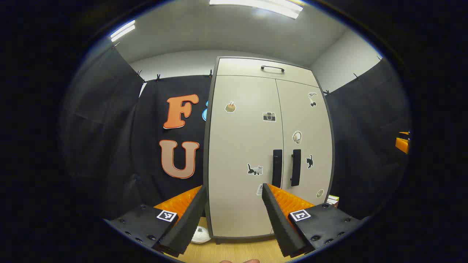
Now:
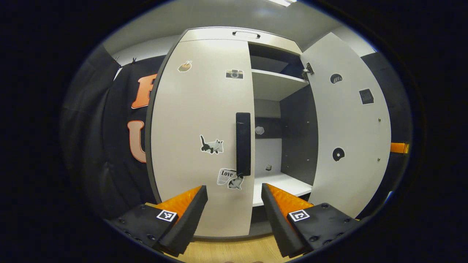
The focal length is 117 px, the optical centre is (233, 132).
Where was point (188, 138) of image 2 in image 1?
[239, 165]
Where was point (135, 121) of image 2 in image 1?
[168, 141]
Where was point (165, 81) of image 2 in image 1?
[216, 119]
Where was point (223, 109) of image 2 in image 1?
[262, 145]
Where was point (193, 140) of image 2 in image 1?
[241, 166]
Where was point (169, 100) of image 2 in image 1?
[222, 137]
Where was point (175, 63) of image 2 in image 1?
[220, 102]
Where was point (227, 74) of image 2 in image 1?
[264, 117]
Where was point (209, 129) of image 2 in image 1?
[252, 159]
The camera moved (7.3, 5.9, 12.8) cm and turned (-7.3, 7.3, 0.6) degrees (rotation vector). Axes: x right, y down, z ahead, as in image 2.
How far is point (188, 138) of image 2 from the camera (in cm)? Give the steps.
Match in image 1: (239, 165)
Lens distortion: too large to triangulate
Estimated depth ≈ 25.1 cm
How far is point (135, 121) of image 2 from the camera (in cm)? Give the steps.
Match in image 1: (168, 141)
Lens distortion: too large to triangulate
Estimated depth ≈ 58.1 cm
